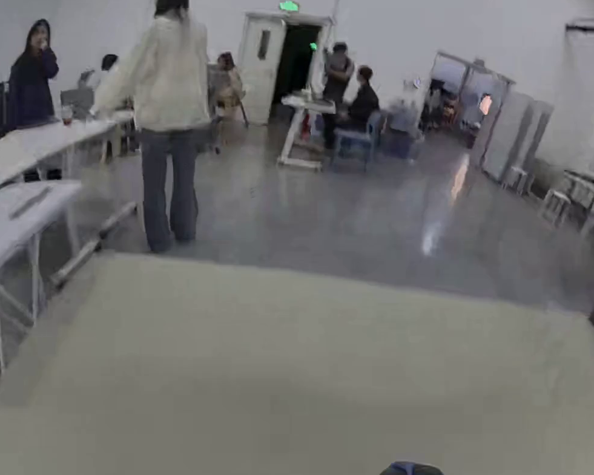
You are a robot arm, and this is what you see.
Q: Depth of the spot at pixel (497, 391) from the viewer?
A) 2.4 feet
B) 0.8 feet
C) 1.1 feet
D) 1.6 feet
A: A
Q: Is it the case that the spot at pixel (452, 237) lies farther from the camera than the spot at pixel (495, 28)?
A) Yes
B) No
A: B
Q: What's the camera depth reading for the spot at pixel (496, 102)?
A) 20.0 feet
B) 34.6 feet
A: A
Q: How far into the scene is the spot at pixel (513, 133), counting from the camera?
A) 5.3 feet
B) 9.7 feet
C) 32.0 feet
D) 17.6 feet
A: D
Q: How much distance separates the camera from the spot at pixel (312, 232)?
A) 8.6 feet
B) 2.4 feet
C) 3.7 feet
D) 5.6 feet
A: A
Q: camera to the spot at pixel (250, 151) distance pls
A) 8.9 feet
B) 5.2 feet
C) 15.2 feet
A: C
